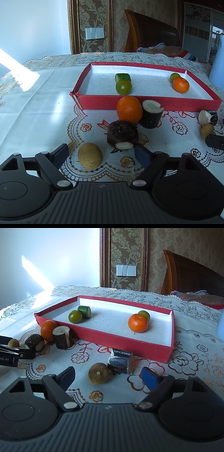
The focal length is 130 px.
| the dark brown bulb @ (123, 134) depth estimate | 15.7 cm |
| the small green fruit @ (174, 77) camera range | 31.0 cm |
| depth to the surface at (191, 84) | 34.1 cm |
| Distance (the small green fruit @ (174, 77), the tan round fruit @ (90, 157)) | 30.0 cm |
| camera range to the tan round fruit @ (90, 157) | 12.9 cm |
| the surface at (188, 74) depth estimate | 35.3 cm |
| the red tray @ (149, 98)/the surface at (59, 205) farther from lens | the red tray @ (149, 98) |
